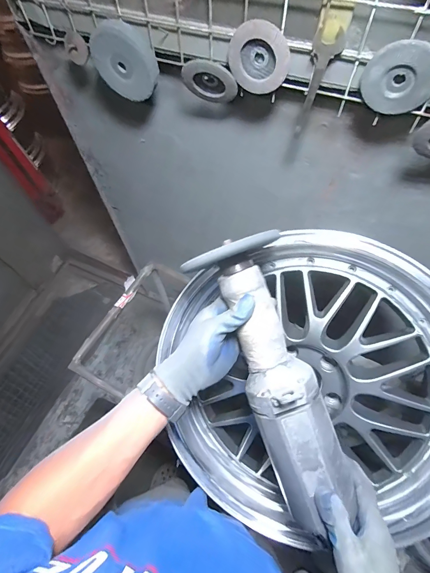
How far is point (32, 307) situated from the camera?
1.48 meters

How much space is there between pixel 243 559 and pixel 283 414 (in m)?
0.18

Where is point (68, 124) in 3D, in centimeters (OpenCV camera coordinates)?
(-36.8, -40.8, 78.7)

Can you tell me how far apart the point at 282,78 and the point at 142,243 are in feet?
2.32

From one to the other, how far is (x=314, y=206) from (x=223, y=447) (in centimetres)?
54.9

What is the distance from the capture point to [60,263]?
5.052 feet

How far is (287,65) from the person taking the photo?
17.99 inches

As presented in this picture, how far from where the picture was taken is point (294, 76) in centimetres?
47.5

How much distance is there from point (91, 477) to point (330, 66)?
0.62 metres

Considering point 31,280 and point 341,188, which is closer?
point 341,188

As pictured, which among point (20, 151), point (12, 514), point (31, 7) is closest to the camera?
point (12, 514)

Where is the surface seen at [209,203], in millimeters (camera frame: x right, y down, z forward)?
(-13, -218, 817)

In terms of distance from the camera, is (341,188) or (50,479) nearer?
(50,479)

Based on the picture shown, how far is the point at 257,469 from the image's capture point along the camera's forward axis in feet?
1.88

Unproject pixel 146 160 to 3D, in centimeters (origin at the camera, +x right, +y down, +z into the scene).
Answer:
(-17.7, -32.5, 80.2)

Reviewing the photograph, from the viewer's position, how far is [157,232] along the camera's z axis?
1.01 meters

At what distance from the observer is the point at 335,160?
0.60 meters

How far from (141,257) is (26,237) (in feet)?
2.10

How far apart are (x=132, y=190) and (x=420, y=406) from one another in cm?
85.2

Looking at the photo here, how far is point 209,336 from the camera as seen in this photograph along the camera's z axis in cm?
38.6

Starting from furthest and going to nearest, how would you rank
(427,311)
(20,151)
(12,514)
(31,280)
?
(31,280)
(20,151)
(427,311)
(12,514)

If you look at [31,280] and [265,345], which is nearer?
[265,345]

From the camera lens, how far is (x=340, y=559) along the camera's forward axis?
0.35 metres
